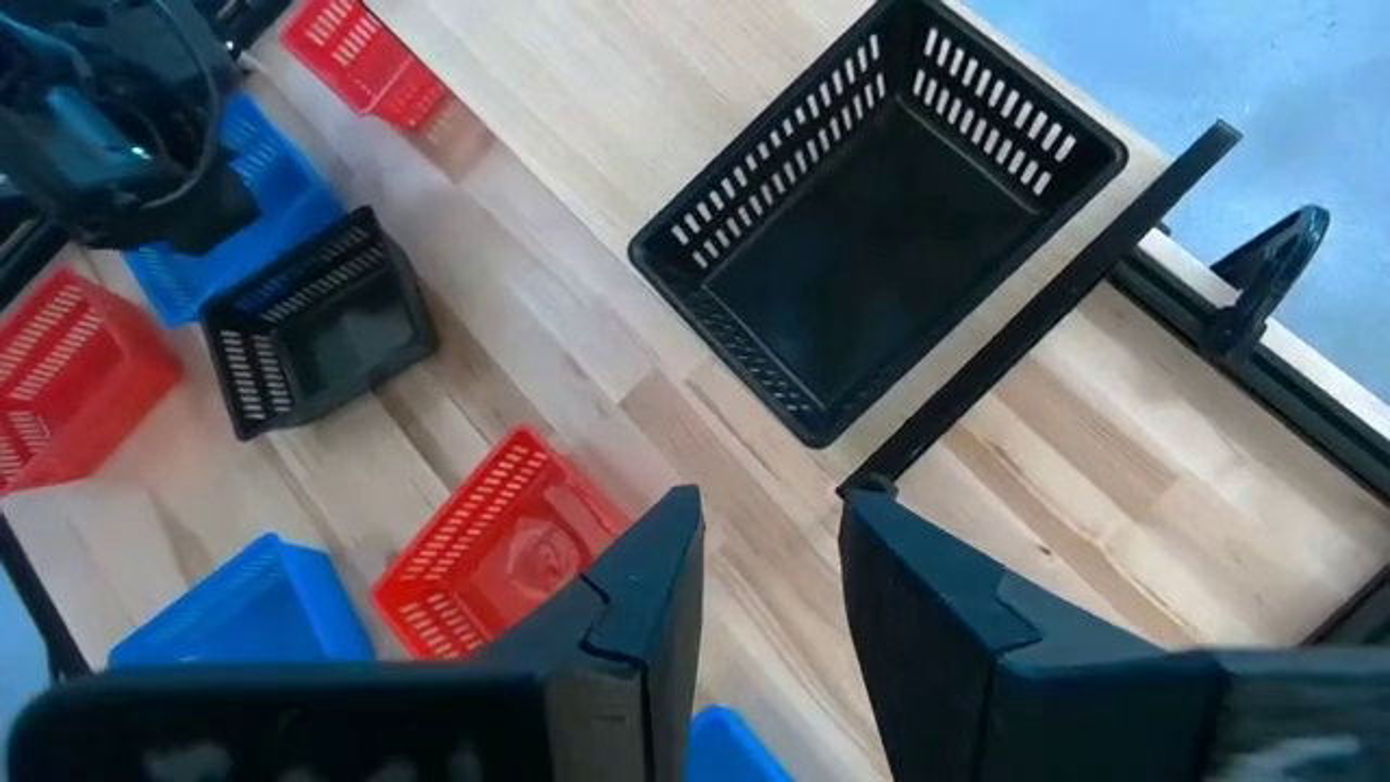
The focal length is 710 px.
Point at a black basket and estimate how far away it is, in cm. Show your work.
Pixel: (316, 329)
Endpoints: (222, 384), (412, 270)
Span in the image = sqrt((412 - 222)^2 + (384 - 270)^2) = 222 px
Actual span: about 16.0 cm
Depth = focal length * actual span / span in the image = 710 * 16.0 / 222 = 51.2 cm
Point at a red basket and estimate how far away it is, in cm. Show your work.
Pixel: (524, 528)
Endpoints: (404, 644), (576, 472)
Span in the image = sqrt((576 - 404)^2 + (644 - 472)^2) = 243 px
Actual span: about 15.0 cm
Depth = focal length * actual span / span in the image = 710 * 15.0 / 243 = 43.8 cm
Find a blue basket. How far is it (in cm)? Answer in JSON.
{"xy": [181, 279], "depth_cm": 53.2}
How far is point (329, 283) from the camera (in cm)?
53.8
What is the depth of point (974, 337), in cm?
28.0
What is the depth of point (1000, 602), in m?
0.069
